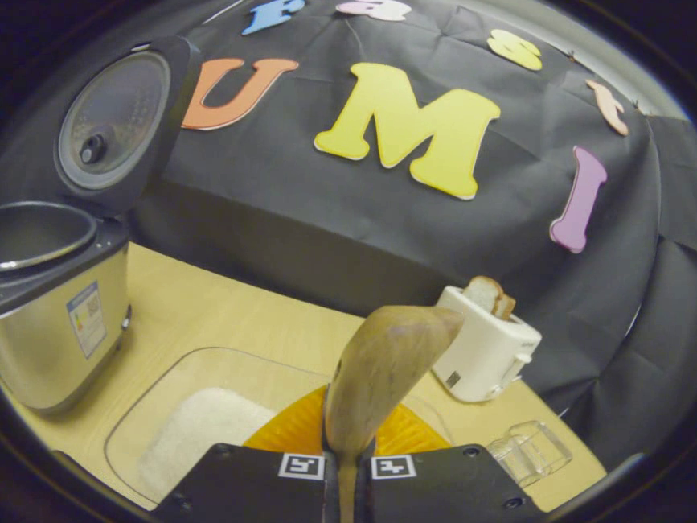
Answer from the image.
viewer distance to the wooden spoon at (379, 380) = 3 in.
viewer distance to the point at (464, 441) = 9 in.
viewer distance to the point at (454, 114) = 19 in.
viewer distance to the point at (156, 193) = 20 in.
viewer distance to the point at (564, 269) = 20 in.
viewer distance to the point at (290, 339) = 15 in.
